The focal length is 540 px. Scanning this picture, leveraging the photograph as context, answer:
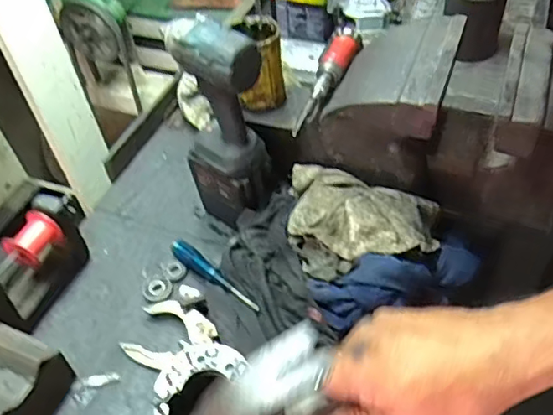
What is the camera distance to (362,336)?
0.344m

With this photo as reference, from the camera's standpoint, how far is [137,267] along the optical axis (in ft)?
2.706

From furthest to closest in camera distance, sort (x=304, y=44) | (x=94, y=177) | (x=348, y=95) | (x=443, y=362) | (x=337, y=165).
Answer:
(x=304, y=44) → (x=94, y=177) → (x=337, y=165) → (x=348, y=95) → (x=443, y=362)

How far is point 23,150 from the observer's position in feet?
4.093

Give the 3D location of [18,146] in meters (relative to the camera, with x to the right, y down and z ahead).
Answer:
(-0.573, -0.135, 1.238)

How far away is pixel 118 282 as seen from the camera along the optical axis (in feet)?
2.653

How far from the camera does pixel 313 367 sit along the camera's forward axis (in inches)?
11.82

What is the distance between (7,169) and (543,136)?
1106 millimetres

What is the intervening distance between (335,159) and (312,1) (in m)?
0.453

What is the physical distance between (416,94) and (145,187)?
1.716ft

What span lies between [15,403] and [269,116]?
49.6 centimetres

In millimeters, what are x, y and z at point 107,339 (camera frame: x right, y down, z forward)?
(-229, 180, 744)

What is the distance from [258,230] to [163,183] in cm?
27.2

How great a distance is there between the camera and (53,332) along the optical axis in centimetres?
76.1

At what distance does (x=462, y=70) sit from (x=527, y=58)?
16.53 inches

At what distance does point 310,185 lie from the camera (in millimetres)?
762

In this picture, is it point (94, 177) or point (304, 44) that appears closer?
point (94, 177)

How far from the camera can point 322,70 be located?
76.0cm

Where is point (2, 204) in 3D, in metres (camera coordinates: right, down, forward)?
(-0.615, -0.005, 1.248)

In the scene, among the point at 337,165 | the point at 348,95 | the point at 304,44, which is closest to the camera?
the point at 348,95

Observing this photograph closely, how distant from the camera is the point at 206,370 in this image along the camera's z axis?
1.920 ft

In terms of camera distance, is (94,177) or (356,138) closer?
(356,138)

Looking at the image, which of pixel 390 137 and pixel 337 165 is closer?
pixel 390 137
